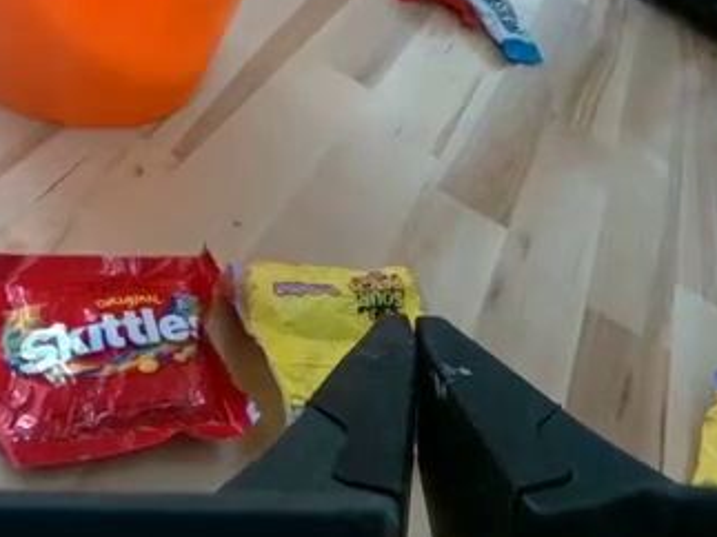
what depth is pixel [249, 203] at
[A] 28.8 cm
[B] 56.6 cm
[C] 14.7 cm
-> A
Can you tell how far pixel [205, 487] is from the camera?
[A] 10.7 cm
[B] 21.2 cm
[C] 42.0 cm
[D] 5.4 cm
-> B
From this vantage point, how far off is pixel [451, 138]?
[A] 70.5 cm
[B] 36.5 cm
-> B
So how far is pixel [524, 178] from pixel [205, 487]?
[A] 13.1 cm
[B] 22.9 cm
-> B
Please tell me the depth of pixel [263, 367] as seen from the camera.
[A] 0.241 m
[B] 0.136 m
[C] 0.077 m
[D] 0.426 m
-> A
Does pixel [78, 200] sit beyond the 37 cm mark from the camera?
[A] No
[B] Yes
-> A
